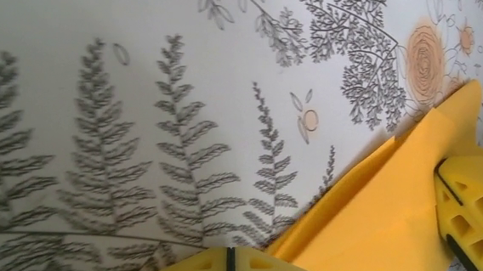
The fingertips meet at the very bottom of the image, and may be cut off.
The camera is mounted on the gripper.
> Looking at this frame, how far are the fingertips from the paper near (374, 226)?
78 mm.
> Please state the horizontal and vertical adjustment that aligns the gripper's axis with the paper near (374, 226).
62 mm right / 22 mm down.
